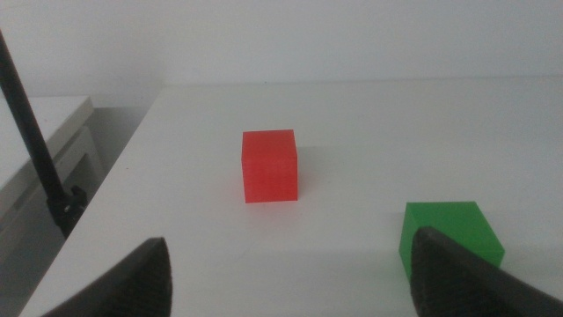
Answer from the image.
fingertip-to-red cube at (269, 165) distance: 23.9 centimeters
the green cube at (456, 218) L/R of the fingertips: Right
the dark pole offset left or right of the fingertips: Left by 26.8 centimeters
